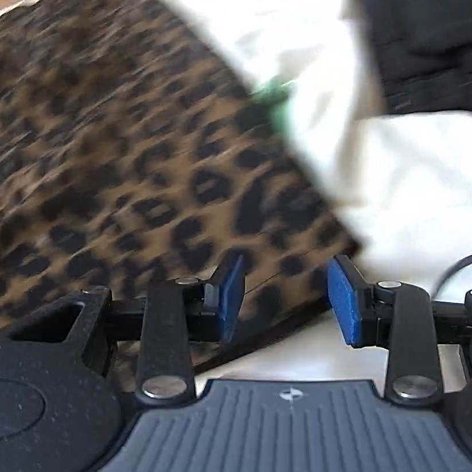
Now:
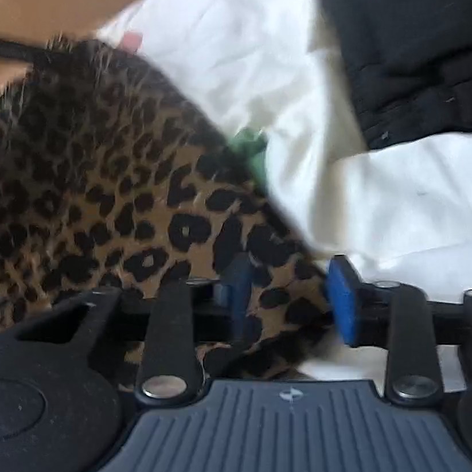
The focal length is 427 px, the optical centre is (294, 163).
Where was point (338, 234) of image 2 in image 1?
[356, 182]
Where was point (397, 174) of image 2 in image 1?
[414, 139]
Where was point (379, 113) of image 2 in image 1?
[403, 84]
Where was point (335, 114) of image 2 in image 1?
[361, 79]
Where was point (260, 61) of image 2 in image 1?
[287, 21]
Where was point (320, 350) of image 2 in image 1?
hidden
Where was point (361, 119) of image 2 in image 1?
[385, 86]
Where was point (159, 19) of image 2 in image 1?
out of view
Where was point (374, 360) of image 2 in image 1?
hidden
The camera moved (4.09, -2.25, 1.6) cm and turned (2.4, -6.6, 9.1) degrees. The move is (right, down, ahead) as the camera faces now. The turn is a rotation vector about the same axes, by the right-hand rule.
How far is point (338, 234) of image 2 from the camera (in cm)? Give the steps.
Match in image 1: (356, 182)
Lens distortion: small
Corrected for the turn = (356, 182) rotated by (-2.4, 6.6, -9.1) degrees = (411, 186)
Shift in x = 411 - 338 = 73 px
Pixels from centre = 411 - 294 = 117 px
Depth = (focal length × move right - pixels from centre × move ahead) / shift = (427 × 4.09 - 117 × 1.6) / 73 = (1746.43 - 187.2) / 73 = 1559.23 / 73 = 21.4 cm
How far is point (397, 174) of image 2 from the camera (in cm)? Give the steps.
Match in image 1: (414, 139)
Lens distortion: small
Corrected for the turn = (414, 139) rotated by (-2.4, 6.6, -9.1) degrees = (464, 133)
Shift in x = 464 - 397 = 67 px
Pixels from centre = 464 - 294 = 170 px
Depth = (focal length × move right - pixels from centre × move ahead) / shift = (427 × 4.09 - 170 × 1.6) / 67 = (1746.43 - 272) / 67 = 1474.43 / 67 = 22.0 cm
